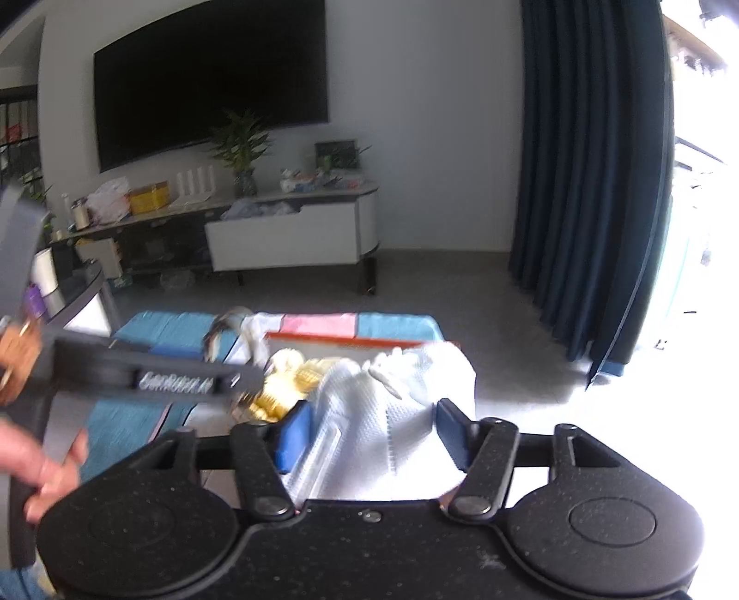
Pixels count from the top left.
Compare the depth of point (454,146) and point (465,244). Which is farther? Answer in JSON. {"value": "point (465,244)"}
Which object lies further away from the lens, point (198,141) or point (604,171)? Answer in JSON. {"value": "point (198,141)"}
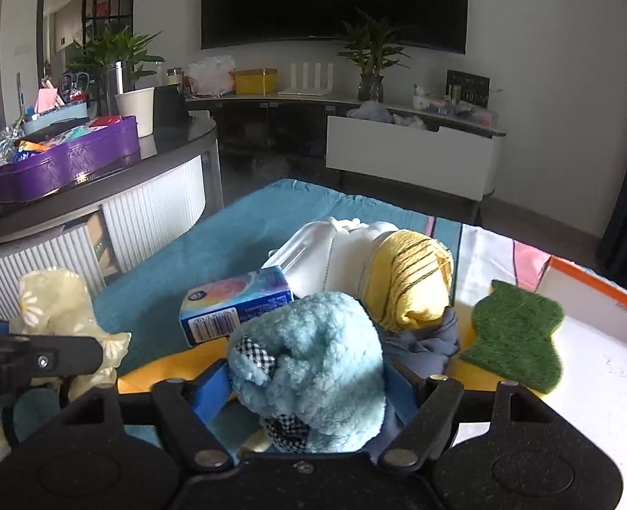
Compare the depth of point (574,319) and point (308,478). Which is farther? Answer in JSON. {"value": "point (574,319)"}
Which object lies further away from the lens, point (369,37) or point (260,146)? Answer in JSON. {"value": "point (260,146)"}
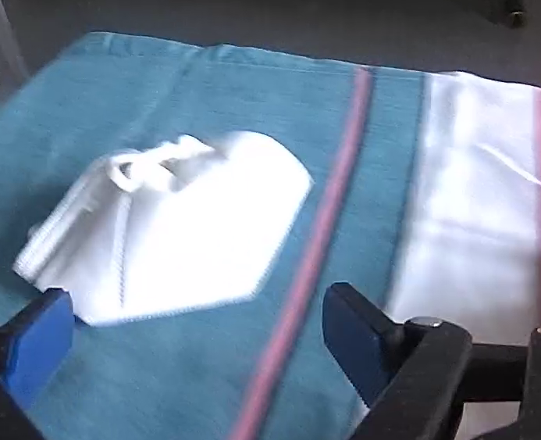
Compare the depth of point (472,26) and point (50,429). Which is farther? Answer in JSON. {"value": "point (472,26)"}
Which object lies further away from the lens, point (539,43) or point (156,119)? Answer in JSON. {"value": "point (539,43)"}
